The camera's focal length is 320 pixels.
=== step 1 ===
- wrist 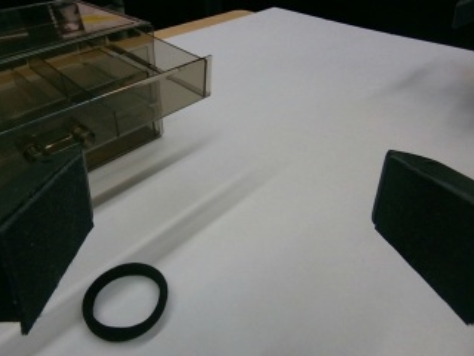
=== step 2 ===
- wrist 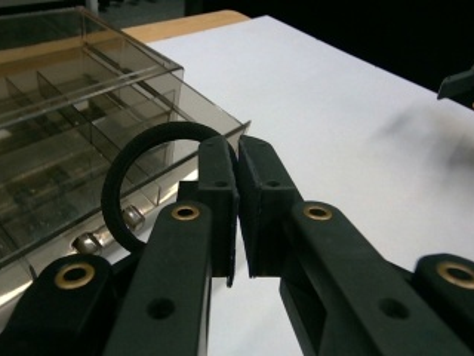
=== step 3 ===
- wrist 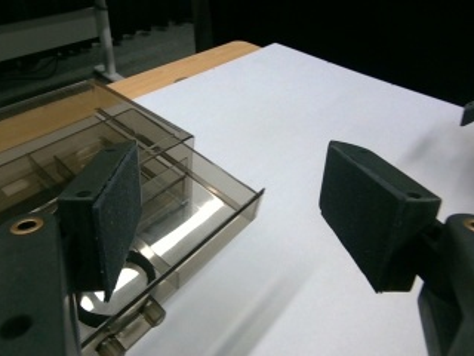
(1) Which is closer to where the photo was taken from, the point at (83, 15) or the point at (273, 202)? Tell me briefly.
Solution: the point at (273, 202)
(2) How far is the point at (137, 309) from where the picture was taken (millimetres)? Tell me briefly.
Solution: About 149 mm.
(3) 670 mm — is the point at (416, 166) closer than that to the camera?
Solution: Yes.
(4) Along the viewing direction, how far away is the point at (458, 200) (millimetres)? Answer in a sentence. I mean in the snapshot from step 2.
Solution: I'd estimate 374 mm.
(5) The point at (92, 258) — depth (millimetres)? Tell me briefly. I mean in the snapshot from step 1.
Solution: Approximately 201 mm.
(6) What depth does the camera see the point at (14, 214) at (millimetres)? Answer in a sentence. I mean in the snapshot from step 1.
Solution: The depth is 61 mm.
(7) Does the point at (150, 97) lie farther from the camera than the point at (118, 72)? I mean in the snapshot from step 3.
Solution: No.
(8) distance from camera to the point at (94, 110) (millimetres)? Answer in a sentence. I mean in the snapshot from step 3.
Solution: I'd say 295 mm.
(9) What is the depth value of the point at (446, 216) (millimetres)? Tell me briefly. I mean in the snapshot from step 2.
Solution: 351 mm from the camera.
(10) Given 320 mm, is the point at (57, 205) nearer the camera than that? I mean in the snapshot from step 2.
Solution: Yes.
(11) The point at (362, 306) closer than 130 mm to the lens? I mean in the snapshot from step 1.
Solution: No.
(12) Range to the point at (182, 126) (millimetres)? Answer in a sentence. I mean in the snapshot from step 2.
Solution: It's about 126 mm away.
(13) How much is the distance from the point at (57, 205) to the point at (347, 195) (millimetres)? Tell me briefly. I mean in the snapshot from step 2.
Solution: Straight line: 270 mm.
